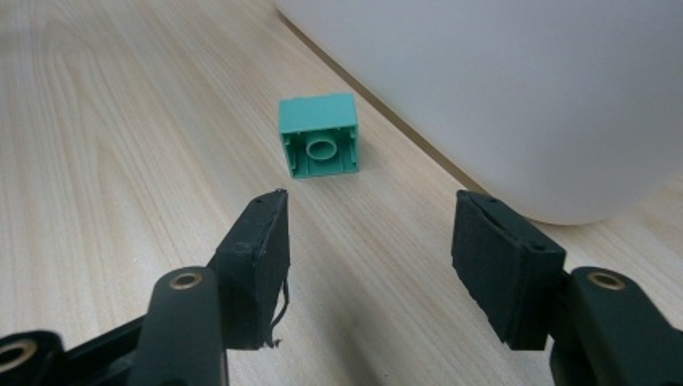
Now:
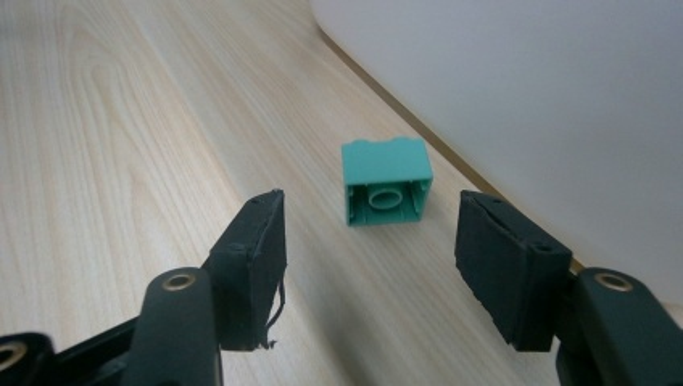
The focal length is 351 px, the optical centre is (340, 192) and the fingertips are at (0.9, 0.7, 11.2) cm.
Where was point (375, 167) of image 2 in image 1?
[307, 118]
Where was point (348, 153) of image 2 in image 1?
[285, 107]
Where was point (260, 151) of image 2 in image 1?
[217, 119]
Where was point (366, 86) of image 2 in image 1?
[318, 58]
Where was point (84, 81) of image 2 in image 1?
[56, 64]
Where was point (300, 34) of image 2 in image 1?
[260, 15]
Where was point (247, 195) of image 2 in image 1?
[203, 157]
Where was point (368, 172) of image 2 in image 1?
[300, 122]
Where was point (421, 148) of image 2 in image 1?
[350, 100]
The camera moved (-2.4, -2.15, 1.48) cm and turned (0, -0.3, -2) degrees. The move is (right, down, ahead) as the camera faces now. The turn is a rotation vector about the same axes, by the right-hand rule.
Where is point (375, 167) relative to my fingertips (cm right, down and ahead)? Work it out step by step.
Match in image 1: (307, 118)
Lens distortion: small
Without the rotation = (307, 118) rotated by (0, 0.3, 2) degrees = (311, 117)
Disparity in x = 311 − 375 = -64 px
Pixels from centre = 311 − 340 = -29 px
Depth = (focal length × move right − pixels from centre × move ahead) / disparity = (351 × (-2.4) − (-29) × 1.48) / (-64) = (-842.4 − (-42.92)) / (-64) = -799.48 / (-64) = 12.5 cm
Right of the camera = (x − centre x) × depth / focal length = (375 − 340) × 12.5 / 351 = 1.2 cm
Down from the camera = (y − centre y) × depth / focal length = (167 − 192) × 12.5 / 351 = -0.9 cm
From the fingertips = (right, down, depth) − fingertips = (1.2, -0.9, 12.5) − (0.9, 0.7, 11.2) = (0.3, -1.6, 1.3) cm
Is that point where the fingertips would close? no
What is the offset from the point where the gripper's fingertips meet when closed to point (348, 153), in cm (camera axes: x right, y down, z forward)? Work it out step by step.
Match in image 1: (285, 107)
Lens distortion: small
Without the rotation = (285, 107) rotated by (0, 0.3, 2) degrees = (290, 105)
Disparity in x = 290 − 348 = -58 px
Pixels from centre = 290 − 340 = -50 px
Depth = (focal length × move right − pixels from centre × move ahead) / disparity = (351 × (-2.4) − (-50) × 1.48) / (-58) = (-842.4 − (-74)) / (-58) = -768.4 / (-58) = 13.2 cm
Right of the camera = (x − centre x) × depth / focal length = (348 − 340) × 13.2 / 351 = 0.3 cm
Down from the camera = (y − centre y) × depth / focal length = (153 − 192) × 13.2 / 351 = -1.5 cm
From the fingertips = (right, down, depth) − fingertips = (0.3, -1.5, 13.2) − (0.9, 0.7, 11.2) = (-0.6, -2.2, 2.0) cm
Is that point where the fingertips would close? no
